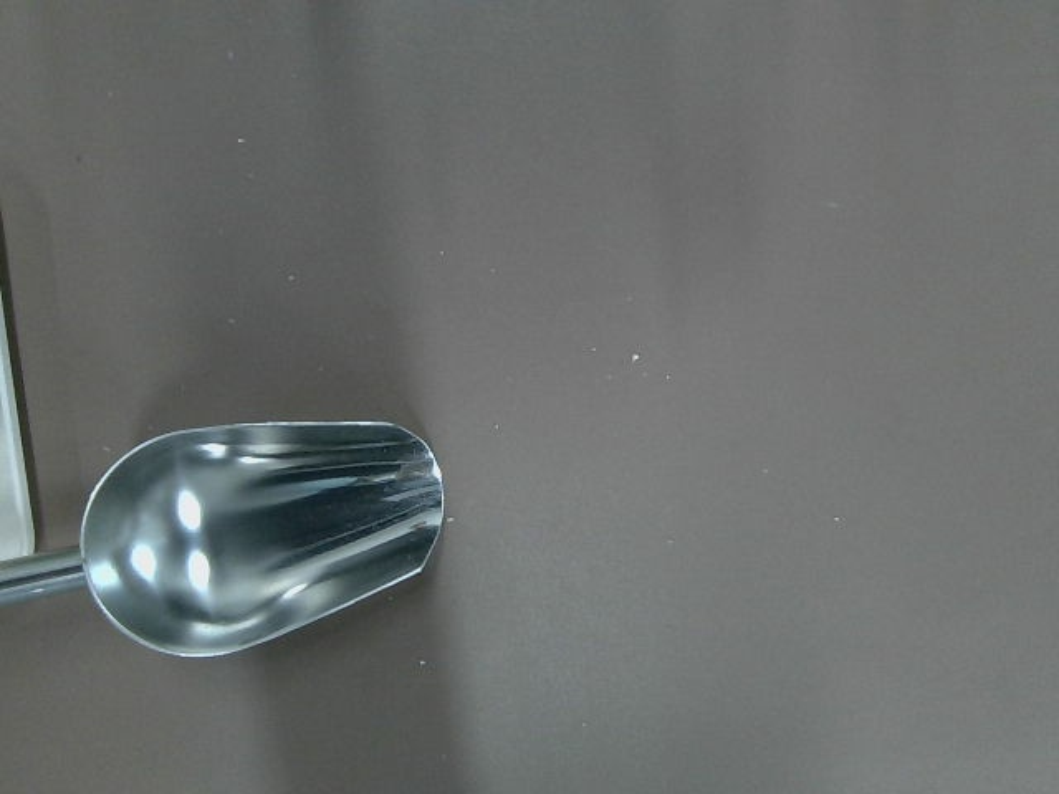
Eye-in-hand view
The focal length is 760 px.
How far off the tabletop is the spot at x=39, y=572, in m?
Relative to the tabletop, the height of the spot at x=39, y=572 is 0.048 m.
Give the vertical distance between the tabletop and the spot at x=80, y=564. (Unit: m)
Relative to the tabletop, the height of the spot at x=80, y=564 is 0.045 m.
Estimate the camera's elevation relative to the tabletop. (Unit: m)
The camera is 0.350 m above the tabletop.
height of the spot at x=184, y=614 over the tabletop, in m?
Measured up from the tabletop, the spot at x=184, y=614 is at 0.035 m.
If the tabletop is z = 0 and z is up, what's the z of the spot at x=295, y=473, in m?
The spot at x=295, y=473 is 0.016 m above the tabletop.
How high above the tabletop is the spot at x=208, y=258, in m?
Measured up from the tabletop, the spot at x=208, y=258 is at 0.000 m.
